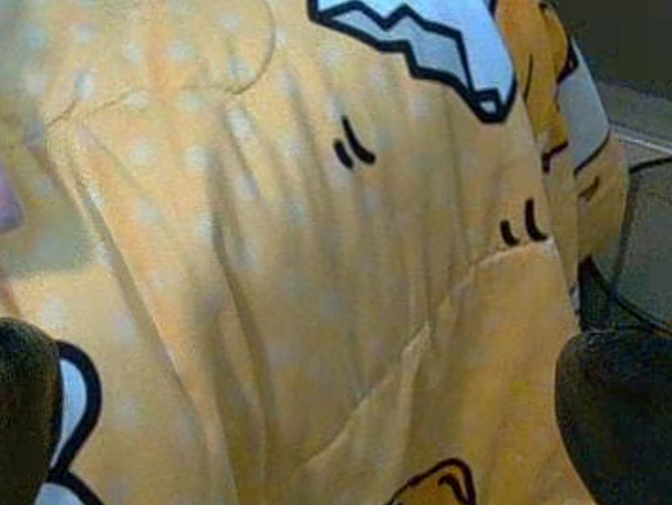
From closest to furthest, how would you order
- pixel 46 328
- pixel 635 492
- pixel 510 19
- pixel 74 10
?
pixel 635 492 < pixel 46 328 < pixel 74 10 < pixel 510 19

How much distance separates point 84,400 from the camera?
26.4 centimetres

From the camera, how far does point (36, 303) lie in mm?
265

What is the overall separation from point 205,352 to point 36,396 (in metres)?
0.207

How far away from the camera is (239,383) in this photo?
31.5 cm

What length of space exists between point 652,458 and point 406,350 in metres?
0.327

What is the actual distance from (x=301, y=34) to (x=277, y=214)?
9.6 centimetres

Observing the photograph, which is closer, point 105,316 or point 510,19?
point 105,316

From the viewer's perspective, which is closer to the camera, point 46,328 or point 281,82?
point 46,328

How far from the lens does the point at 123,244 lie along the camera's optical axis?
11.57 inches

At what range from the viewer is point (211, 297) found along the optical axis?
0.994 ft

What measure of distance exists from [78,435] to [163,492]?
0.042 meters

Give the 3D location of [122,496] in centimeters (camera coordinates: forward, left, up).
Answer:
(27.2, 7.9, -8.9)

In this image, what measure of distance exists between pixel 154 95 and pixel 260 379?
132 millimetres

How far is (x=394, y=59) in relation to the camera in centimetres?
37.8

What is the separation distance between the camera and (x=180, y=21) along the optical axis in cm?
36.4

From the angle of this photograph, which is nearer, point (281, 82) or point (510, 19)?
point (281, 82)

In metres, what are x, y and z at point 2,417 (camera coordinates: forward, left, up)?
(0.079, 0.036, -0.018)

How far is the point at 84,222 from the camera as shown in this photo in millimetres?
294

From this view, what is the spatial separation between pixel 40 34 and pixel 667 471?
13.72 inches

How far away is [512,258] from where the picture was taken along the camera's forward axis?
448 mm

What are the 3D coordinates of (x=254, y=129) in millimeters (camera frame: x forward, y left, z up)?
(335, 37, 53)

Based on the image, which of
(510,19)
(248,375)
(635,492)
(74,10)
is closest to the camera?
(635,492)
